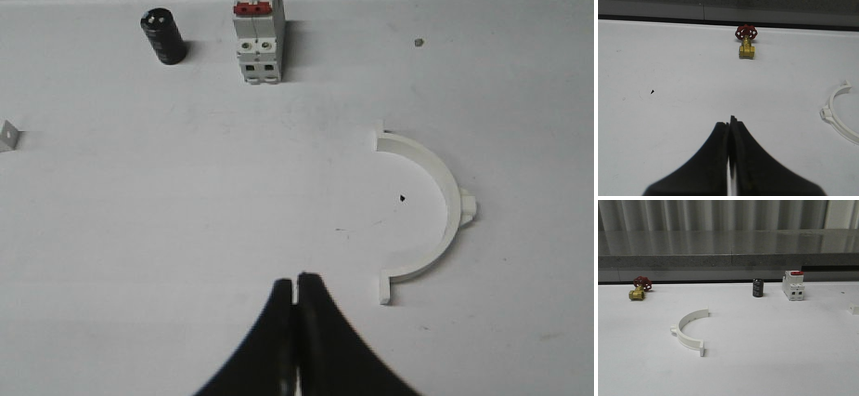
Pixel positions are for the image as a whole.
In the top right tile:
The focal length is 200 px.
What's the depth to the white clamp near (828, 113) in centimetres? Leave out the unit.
35.8

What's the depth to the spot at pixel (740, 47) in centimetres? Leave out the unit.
45.0

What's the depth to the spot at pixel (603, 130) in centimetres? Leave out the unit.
33.5

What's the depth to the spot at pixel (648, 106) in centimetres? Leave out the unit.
36.7

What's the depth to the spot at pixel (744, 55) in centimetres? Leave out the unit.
45.3

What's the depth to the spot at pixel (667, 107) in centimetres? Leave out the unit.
36.7

